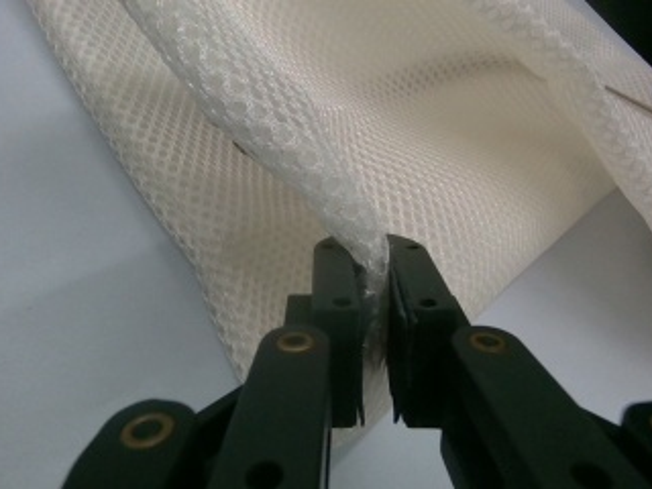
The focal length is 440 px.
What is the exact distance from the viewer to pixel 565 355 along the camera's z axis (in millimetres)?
191

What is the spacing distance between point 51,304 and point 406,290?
9.7 cm

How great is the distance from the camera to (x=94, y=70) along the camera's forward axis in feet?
0.443

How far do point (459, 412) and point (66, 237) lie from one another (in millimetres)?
117

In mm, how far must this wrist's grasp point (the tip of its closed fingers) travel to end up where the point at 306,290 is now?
23

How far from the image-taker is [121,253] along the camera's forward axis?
0.132 m

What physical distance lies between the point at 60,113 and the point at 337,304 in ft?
0.395

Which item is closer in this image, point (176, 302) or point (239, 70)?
point (239, 70)

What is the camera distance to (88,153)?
0.458 feet

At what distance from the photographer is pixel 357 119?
0.597 feet

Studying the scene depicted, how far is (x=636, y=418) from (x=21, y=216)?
148mm

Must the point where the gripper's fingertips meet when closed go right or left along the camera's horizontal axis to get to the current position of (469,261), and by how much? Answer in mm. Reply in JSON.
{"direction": "right", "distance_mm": 46}

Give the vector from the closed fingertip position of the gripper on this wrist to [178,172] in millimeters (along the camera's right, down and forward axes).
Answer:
(-46, -16, 17)

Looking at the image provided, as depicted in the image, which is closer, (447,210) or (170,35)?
(170,35)

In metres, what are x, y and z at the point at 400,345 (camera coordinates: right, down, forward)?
(0.013, 0.018, 0.080)

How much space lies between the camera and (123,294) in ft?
0.418

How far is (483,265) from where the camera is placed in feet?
0.529

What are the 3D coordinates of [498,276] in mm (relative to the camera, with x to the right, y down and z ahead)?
(65, 12, 166)

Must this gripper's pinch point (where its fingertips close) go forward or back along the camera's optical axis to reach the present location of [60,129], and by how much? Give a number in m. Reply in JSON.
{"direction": "forward", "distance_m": 0.034}

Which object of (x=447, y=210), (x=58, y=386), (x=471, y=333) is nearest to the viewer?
(x=471, y=333)

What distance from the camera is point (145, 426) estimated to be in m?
0.056

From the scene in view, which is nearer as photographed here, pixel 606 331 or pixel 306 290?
pixel 306 290

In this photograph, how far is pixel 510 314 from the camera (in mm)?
188

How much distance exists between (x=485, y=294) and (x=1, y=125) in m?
0.170

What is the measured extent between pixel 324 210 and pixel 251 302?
0.034 m

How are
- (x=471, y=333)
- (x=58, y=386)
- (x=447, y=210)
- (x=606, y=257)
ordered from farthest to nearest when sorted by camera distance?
(x=606, y=257), (x=447, y=210), (x=58, y=386), (x=471, y=333)

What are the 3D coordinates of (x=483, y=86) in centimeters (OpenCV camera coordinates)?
(7.3, -7.3, 20.3)
